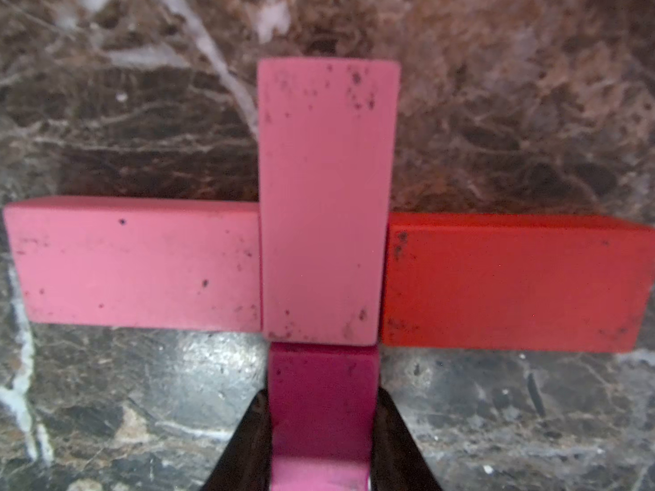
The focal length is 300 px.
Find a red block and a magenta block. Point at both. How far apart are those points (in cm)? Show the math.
Red block: pixel (514, 280), depth: about 6.9 cm
Magenta block: pixel (321, 373), depth: about 7.8 cm
Gap in the image plane: about 5.0 cm
Depth gap = 7.8 - 6.9 = 0.9 cm
Total distance = sqrt(gap in the image plane^2 + depth gap^2) = sqrt(5.0^2 + 0.9^2) = 5.1 cm
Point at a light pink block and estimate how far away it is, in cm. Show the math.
Location: (327, 201)
Opposite edges: (259, 197), (389, 203)
Size in pixels = sqrt((389 - 259)^2 + (203 - 197)^2) = 130 px
Real size: about 2.9 cm
Distance = focal length * real size / size in pixels = 300 * 2.9 / 130 = 6.7 cm
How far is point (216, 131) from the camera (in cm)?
7.8
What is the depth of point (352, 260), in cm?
7.0
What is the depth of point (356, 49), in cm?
7.2
